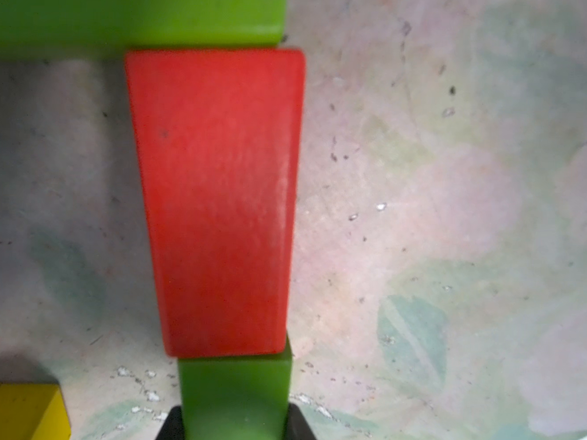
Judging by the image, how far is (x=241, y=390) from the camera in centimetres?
7.2

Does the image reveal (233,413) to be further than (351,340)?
No

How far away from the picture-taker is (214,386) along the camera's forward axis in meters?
0.07

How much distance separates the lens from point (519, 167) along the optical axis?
98 mm

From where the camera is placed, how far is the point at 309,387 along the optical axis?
117mm

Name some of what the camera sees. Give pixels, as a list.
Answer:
- larger green block (75,1)
- red block (218,199)

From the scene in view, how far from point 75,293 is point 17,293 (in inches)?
0.69

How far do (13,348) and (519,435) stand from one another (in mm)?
216

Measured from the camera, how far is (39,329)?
82mm

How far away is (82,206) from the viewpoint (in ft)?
0.23

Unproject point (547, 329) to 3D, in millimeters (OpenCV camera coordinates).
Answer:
(92, 38, 129)

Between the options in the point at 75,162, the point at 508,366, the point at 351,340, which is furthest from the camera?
the point at 508,366

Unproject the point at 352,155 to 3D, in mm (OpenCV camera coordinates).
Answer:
(15, -16, 85)

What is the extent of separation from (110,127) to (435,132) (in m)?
0.08

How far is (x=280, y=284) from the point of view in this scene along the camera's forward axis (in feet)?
0.20

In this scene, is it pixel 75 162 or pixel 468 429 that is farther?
pixel 468 429

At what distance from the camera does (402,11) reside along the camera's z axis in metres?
0.07

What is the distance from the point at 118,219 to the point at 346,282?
0.238 ft
